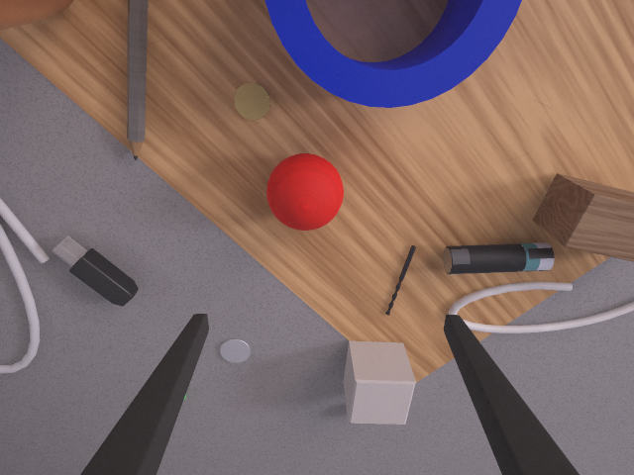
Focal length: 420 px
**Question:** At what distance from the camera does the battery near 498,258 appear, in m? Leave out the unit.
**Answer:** 0.26

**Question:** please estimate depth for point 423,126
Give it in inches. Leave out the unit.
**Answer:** 9

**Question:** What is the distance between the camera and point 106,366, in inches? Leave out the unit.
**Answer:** 12

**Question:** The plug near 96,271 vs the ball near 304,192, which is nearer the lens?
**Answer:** ball

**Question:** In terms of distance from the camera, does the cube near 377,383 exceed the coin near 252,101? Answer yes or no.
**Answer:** Yes

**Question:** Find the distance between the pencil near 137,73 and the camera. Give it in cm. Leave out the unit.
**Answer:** 21

